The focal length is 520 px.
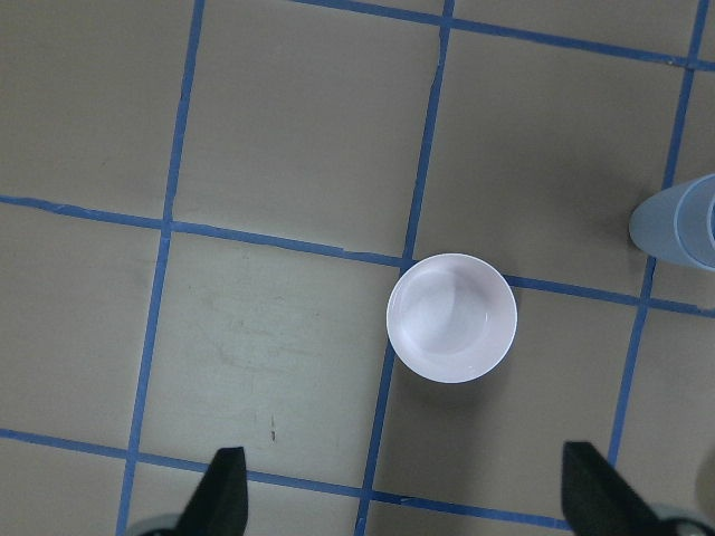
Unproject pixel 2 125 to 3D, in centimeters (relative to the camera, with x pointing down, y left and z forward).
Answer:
(-13.9, 35.3, 50.5)

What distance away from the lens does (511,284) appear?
20.12 inches

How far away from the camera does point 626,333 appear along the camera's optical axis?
0.513m

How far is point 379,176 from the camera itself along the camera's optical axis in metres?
0.506

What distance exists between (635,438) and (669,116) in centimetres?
32.0

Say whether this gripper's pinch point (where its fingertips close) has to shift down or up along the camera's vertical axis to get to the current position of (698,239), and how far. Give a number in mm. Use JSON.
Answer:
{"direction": "up", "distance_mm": 80}

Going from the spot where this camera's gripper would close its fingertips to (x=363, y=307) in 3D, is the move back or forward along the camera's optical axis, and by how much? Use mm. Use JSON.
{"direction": "forward", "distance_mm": 352}

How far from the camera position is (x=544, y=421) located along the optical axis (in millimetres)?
518

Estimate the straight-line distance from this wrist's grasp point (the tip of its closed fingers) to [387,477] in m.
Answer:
0.392

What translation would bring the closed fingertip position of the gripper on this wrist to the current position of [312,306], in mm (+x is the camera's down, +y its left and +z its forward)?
(-19, 62, 352)

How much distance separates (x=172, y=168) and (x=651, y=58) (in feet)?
1.570

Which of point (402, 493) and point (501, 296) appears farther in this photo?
point (402, 493)

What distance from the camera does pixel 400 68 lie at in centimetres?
50.1

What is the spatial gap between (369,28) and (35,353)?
46.1 cm

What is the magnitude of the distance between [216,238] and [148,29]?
0.696 feet

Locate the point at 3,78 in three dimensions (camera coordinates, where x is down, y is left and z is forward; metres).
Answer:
(-0.184, 0.351, 0.502)

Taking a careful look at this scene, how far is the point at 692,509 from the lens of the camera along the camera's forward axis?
52.2 cm

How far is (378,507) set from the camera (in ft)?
1.714

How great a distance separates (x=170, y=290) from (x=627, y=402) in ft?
1.539

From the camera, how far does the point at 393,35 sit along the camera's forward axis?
49.9cm

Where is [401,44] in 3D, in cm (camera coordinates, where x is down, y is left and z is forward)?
(-21.6, -3.8, 50.0)

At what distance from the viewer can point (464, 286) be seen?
1.656ft

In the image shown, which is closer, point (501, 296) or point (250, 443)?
point (501, 296)

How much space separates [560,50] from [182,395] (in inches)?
19.79
